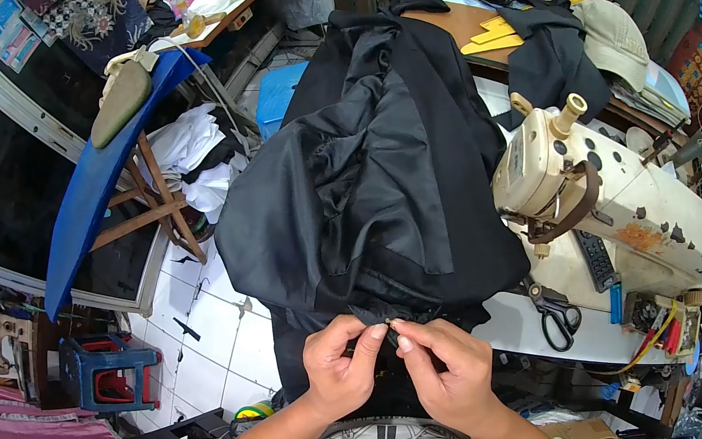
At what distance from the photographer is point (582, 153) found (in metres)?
0.160

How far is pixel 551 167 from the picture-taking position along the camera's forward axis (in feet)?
0.540

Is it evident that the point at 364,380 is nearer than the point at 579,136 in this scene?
No

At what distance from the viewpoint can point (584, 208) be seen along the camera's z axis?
134 mm

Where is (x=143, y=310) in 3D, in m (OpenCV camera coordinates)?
(-1.160, 0.489, 1.196)

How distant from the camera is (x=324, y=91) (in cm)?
46.3

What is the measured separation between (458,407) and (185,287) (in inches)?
56.85

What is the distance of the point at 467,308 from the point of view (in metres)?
0.322

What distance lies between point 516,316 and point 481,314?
6.6 cm

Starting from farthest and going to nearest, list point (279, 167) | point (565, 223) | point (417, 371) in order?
point (279, 167), point (417, 371), point (565, 223)

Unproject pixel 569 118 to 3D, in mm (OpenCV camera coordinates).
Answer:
(154, -75, 146)

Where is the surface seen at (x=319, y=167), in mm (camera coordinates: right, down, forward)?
(-36, -59, 317)

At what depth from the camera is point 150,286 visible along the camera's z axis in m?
1.258

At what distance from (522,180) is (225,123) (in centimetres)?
110.1

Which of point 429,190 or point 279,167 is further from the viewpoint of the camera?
point 429,190

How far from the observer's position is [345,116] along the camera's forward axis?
1.262 feet

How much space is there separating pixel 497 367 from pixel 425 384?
0.848 metres

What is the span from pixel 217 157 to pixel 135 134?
0.367m

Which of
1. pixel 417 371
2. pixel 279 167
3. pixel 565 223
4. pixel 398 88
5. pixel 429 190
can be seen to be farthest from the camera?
pixel 398 88

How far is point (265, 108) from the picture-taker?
0.865m

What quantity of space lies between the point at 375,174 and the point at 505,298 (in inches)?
9.92

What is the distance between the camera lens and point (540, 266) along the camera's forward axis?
0.339m
